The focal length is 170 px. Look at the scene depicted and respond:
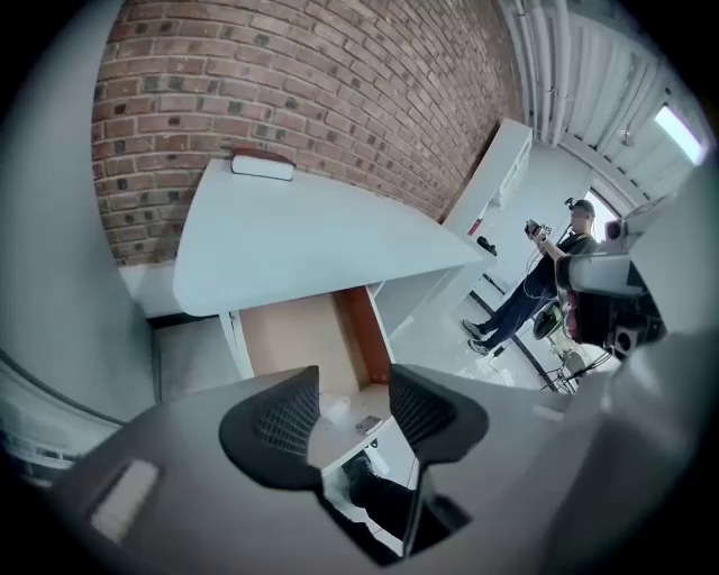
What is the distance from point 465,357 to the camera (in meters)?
1.310

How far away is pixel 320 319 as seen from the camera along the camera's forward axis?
406 millimetres

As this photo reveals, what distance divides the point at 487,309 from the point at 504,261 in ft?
2.720

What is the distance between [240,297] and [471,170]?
1974 mm

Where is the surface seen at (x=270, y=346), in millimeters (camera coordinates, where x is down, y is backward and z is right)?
(129, -316, -175)

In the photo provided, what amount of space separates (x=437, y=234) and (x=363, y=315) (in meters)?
0.533

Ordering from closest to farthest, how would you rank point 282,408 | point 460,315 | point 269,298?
point 282,408, point 269,298, point 460,315

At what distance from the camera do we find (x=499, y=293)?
122.5 cm

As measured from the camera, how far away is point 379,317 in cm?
39.0

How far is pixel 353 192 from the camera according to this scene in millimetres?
602

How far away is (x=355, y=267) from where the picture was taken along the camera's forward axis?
201 millimetres

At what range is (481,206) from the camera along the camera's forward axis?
1.220m

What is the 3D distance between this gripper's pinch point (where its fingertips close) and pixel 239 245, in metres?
0.159

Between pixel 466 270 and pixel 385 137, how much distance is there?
4.213 feet

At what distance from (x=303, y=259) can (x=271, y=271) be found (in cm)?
4.0

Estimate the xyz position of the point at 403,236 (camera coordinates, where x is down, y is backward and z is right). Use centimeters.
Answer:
(-12.0, -40.8, 12.2)

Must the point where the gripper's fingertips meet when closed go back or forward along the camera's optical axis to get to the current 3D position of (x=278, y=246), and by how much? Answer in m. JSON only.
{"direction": "forward", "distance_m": 0.062}

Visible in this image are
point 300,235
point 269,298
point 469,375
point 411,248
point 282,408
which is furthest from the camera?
point 469,375

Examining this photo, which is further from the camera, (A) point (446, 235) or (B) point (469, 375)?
(B) point (469, 375)

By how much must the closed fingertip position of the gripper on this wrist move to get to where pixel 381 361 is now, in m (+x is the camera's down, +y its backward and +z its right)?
(0.135, -0.279, 0.056)

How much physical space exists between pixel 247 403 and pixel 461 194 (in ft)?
6.716

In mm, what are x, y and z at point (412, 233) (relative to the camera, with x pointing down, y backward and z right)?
(-153, -480, 172)

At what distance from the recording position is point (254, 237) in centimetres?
16.7

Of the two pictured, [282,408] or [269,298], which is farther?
[269,298]

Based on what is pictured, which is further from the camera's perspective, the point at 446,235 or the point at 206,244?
the point at 446,235

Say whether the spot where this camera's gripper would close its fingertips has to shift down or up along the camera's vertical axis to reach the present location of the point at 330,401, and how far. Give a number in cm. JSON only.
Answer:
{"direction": "down", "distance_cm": 17.6}

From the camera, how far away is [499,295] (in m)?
1.228
